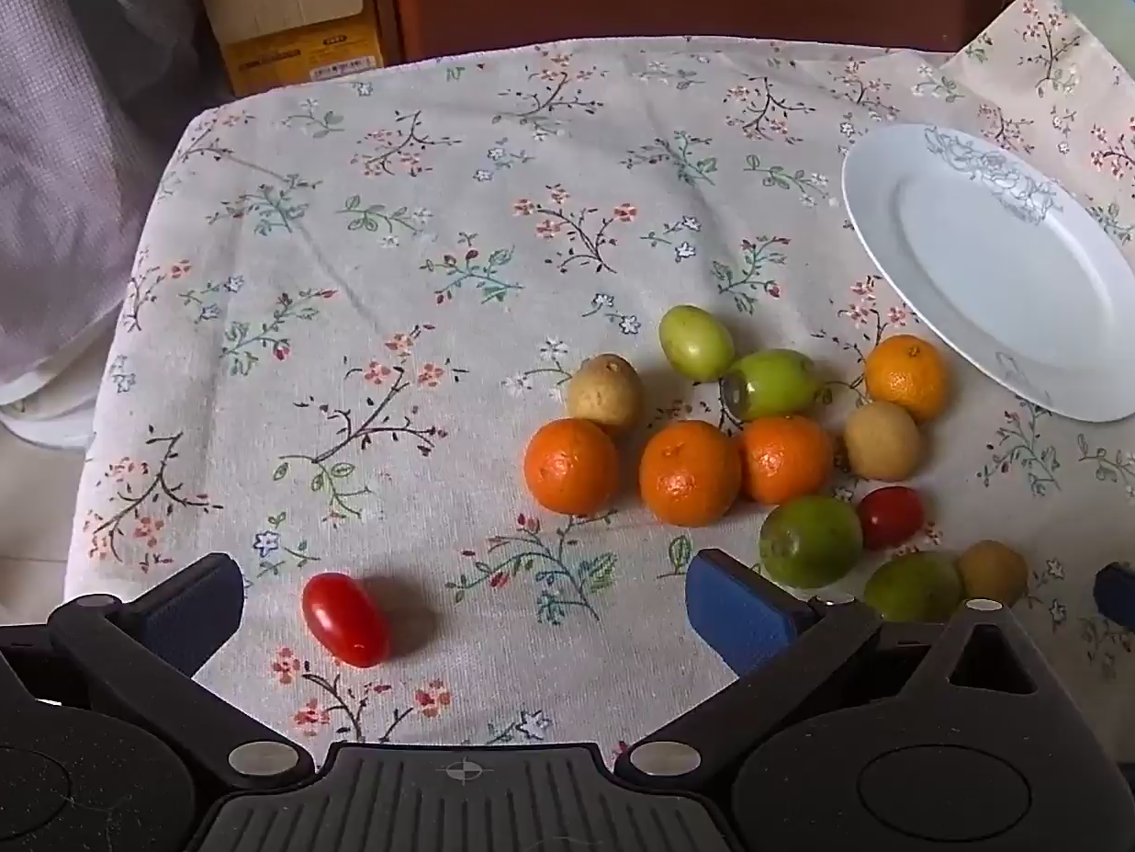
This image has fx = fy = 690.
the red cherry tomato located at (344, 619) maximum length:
3.1 centimeters
